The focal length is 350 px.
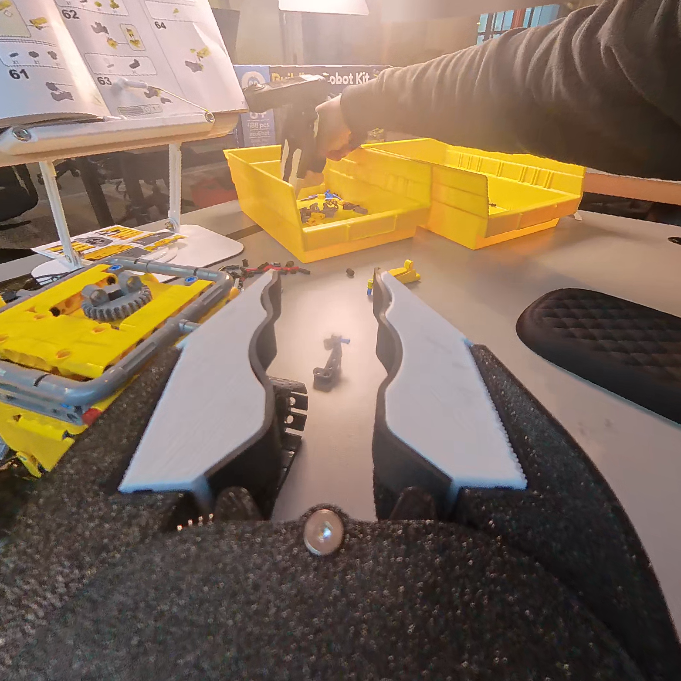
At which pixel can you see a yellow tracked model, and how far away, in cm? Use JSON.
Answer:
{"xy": [51, 335], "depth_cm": 13.8}

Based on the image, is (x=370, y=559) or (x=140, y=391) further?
(x=140, y=391)

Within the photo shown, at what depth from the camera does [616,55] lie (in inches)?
9.66

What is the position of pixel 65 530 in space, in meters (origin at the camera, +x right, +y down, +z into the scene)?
(-0.044, 0.030, 0.058)

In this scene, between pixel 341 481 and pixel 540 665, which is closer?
pixel 540 665

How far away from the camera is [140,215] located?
1845mm

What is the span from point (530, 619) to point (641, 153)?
0.387m

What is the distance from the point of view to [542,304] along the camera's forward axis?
1.113 feet

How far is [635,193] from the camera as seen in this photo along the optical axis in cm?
56.8

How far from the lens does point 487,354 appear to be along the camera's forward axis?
9.4cm

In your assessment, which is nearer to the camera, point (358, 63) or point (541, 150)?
point (541, 150)

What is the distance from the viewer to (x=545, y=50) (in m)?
0.291

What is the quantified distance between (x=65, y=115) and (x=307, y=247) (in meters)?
0.254

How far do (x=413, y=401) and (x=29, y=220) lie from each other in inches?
120.87

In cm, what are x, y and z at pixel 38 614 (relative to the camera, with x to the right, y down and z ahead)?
(-4.0, 3.6, 5.0)

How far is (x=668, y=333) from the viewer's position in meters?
0.299

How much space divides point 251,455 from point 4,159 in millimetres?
382

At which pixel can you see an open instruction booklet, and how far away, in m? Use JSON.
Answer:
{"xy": [51, 27], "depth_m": 0.277}

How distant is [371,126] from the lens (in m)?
0.467
